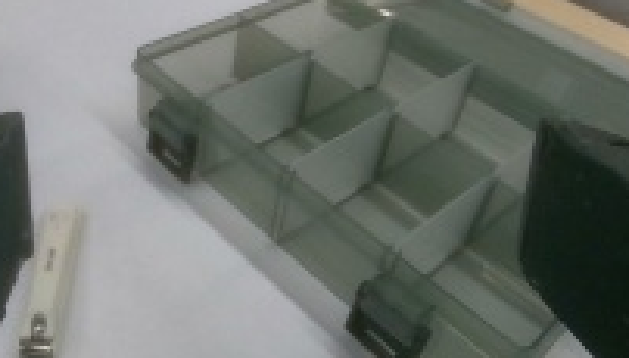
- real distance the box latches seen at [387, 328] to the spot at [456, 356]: 22 mm.
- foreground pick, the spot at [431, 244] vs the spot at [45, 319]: The spot at [45, 319].
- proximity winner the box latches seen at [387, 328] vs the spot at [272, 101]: The box latches seen at [387, 328].
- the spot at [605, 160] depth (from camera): 79 mm.
